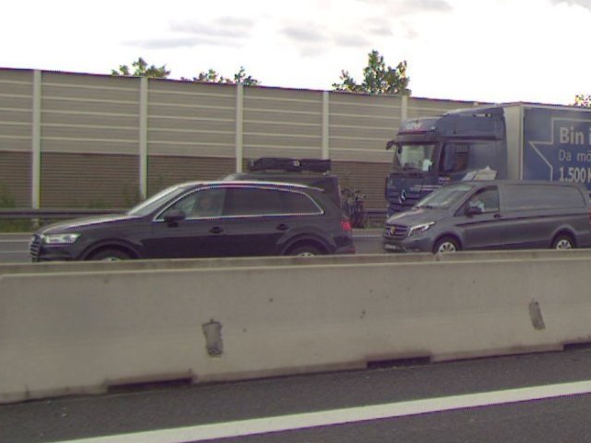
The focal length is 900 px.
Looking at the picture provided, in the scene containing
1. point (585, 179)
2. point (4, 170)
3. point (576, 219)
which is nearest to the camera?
point (576, 219)

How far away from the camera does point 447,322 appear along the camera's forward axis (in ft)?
25.2

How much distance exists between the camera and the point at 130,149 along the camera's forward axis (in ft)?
122

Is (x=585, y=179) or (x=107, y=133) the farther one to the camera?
(x=107, y=133)

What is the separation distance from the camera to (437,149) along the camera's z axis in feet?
83.4

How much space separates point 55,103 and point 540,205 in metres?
22.2

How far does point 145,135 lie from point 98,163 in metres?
2.15

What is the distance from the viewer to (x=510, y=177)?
790 inches

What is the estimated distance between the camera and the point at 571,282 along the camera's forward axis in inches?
327

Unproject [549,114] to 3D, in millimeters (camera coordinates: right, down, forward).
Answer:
(7121, -2868, 24552)

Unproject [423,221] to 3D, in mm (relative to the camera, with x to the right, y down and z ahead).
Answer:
(2790, 7, 19404)

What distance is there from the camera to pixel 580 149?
81.9 feet

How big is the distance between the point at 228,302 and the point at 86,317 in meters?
1.03

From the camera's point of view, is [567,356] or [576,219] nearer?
[567,356]

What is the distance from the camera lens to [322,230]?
14.8 m

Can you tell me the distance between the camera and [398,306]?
7558mm

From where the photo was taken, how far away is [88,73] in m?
36.8

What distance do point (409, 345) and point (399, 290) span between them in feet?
1.47

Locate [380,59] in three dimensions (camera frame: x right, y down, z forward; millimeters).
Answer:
(5334, -9621, 55273)

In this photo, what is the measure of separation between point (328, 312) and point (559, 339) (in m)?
2.30

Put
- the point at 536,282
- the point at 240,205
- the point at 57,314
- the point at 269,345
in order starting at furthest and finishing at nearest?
the point at 240,205, the point at 536,282, the point at 269,345, the point at 57,314

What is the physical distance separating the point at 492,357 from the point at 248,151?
31.9m

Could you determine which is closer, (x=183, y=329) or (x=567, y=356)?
(x=183, y=329)
